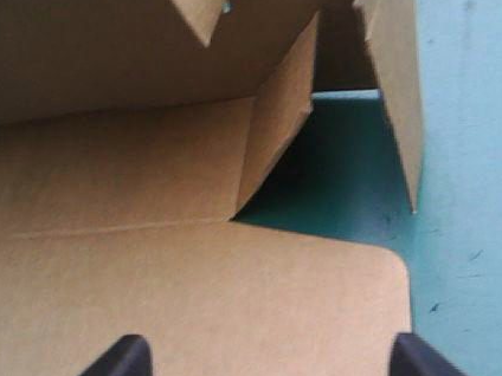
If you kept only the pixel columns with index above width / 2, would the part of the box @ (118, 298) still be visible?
no

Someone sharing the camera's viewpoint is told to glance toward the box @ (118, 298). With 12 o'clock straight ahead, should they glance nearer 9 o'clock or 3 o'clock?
9 o'clock

